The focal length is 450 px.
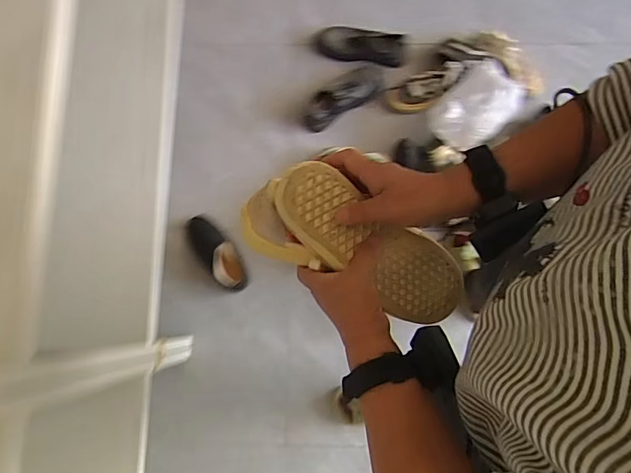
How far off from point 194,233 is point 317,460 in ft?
2.30

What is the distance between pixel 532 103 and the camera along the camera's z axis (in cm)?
123.1

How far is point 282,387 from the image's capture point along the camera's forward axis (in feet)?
4.00

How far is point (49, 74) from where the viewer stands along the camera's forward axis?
1.19 m

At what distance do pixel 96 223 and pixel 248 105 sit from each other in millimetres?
563

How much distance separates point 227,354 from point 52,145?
2.395 ft

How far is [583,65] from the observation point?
4.021 ft

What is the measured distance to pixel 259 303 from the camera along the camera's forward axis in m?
1.24

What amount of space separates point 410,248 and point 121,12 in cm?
121.4

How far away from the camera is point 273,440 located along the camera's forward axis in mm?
1211

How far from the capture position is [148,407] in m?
1.18

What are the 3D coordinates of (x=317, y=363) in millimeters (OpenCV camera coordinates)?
(5, 339, 1214)

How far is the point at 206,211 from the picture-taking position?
1352 millimetres

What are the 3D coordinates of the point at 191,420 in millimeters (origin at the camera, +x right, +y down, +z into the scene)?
(-326, 484, 1193)

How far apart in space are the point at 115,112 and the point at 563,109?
3.931 ft

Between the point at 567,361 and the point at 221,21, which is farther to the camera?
the point at 221,21

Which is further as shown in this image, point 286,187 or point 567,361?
point 286,187

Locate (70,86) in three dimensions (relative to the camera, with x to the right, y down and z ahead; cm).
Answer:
(-65.5, -40.2, 121.4)

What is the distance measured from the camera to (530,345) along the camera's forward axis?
28.2cm

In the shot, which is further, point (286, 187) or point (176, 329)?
point (176, 329)

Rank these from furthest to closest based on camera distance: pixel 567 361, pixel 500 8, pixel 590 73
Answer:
pixel 500 8 > pixel 590 73 > pixel 567 361

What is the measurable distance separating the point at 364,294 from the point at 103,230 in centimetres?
109.8

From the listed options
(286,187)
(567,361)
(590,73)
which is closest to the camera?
(567,361)
